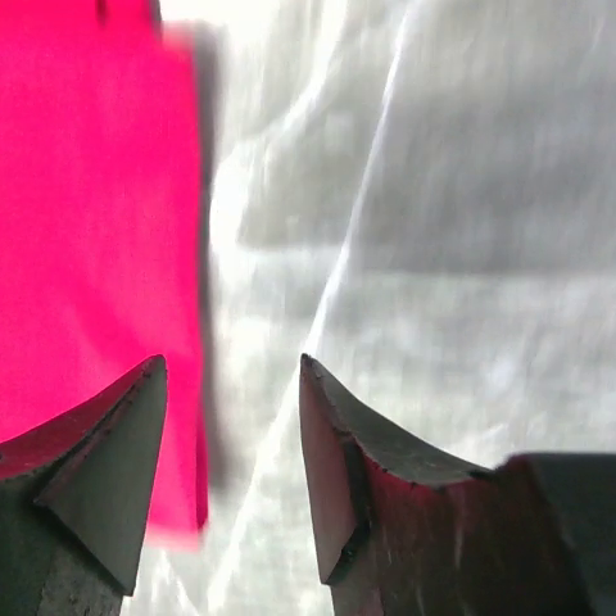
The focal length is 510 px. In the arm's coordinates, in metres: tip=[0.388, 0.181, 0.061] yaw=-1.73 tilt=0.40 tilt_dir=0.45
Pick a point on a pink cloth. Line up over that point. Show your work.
Pink cloth: pixel (14, 186)
Spot straight below the gripper: (265, 291)
Error right in the image ≈ -0.092 m
Error up in the image ≈ 0.037 m
Image right, in the arm's axes = (cos(yaw), sin(yaw)) = (cos(-1.73), sin(-1.73)) = (-0.159, -0.987)
Image up, in the arm's axes = (-sin(yaw), cos(yaw)) = (0.987, -0.159)
Move = error right * image right + error up * image up = -0.092 * (-0.159, -0.987) + 0.037 * (0.987, -0.159) = (0.051, 0.085) m
Target = tip + move = (0.388, 0.181) + (0.051, 0.085) = (0.439, 0.266) m
Length of the move = sqrt(0.051^2 + 0.085^2) = 0.099 m
Already lined up (within 0.02 m)? 0.099 >= 0.02, so no
